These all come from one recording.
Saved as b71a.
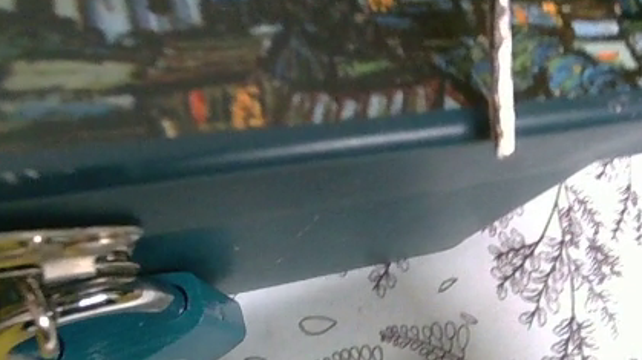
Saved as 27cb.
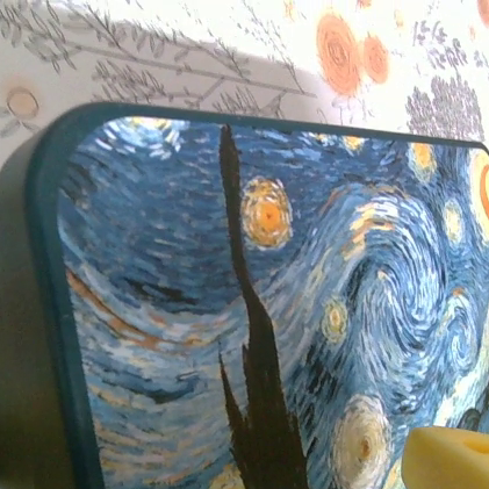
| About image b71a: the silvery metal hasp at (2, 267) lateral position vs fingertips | Left by 0.036 metres. |
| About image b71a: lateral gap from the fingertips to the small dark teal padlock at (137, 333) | Left by 0.030 metres. |
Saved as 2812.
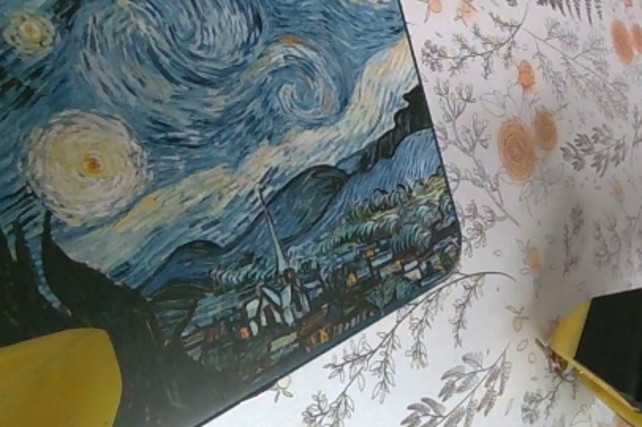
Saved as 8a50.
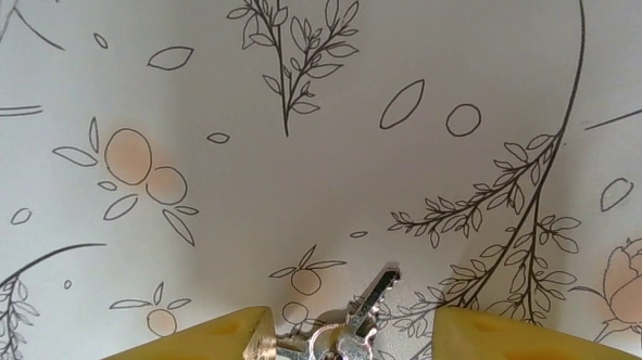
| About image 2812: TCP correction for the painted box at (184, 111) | Left by 0.055 metres, up by 0.012 metres. |
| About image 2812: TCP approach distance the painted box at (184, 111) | 0.062 metres. |
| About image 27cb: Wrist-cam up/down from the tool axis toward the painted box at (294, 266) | Up. |
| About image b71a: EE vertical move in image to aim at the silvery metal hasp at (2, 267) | Up. |
